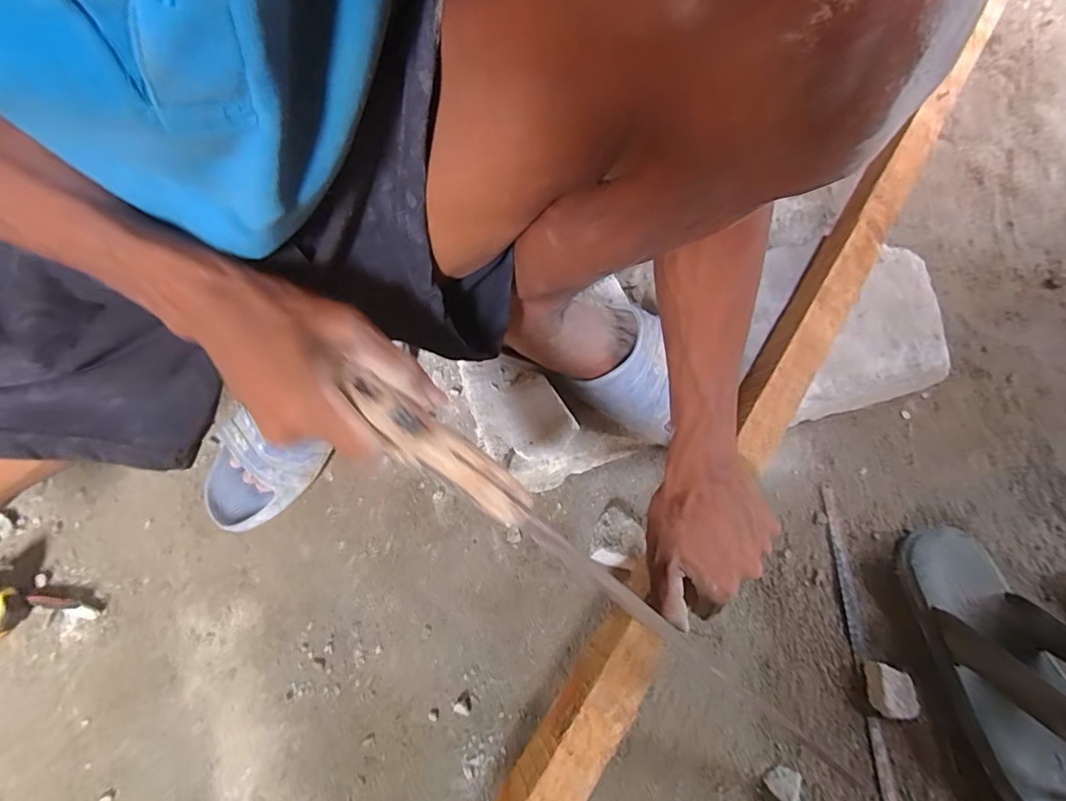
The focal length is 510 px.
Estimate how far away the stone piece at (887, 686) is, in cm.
44.6
